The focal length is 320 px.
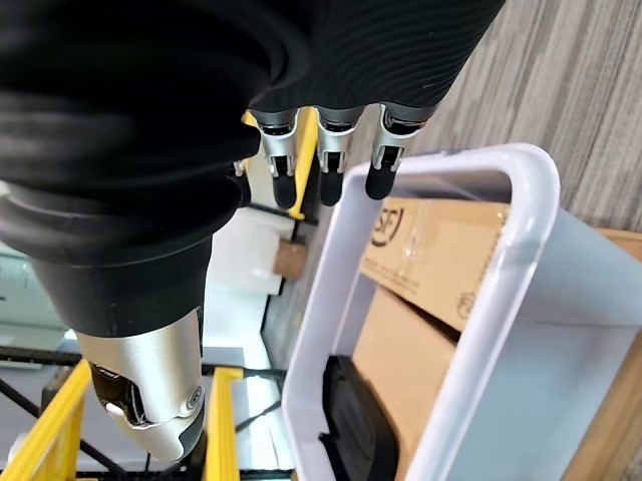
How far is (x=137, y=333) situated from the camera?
0.066 m

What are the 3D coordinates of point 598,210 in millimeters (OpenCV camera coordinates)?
(478, -75, 515)

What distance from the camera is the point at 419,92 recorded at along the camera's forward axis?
0.086m

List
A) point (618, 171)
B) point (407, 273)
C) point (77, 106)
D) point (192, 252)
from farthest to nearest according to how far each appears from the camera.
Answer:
point (618, 171)
point (407, 273)
point (192, 252)
point (77, 106)

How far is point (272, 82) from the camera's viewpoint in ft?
0.208

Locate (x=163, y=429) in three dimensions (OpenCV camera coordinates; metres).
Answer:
(-0.037, 0.045, 0.082)

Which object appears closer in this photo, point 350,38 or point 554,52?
point 350,38

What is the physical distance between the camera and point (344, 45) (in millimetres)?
65

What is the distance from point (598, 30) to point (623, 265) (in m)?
0.510

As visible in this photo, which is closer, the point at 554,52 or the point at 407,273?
the point at 407,273

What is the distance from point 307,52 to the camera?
0.062 m

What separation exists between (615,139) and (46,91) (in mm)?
726

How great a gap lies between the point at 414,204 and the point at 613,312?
0.219 meters

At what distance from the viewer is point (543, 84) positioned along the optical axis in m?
0.620

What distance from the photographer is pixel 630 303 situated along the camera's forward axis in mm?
311

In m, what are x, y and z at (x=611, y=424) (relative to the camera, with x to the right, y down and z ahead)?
(0.337, 0.186, 0.343)

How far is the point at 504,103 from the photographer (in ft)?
2.283

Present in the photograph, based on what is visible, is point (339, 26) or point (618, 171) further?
point (618, 171)

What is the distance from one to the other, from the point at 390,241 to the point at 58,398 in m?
0.667

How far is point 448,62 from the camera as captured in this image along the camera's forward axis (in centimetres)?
7.6

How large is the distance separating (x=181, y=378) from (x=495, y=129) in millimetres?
843

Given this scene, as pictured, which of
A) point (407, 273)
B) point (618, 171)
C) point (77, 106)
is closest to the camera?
point (77, 106)
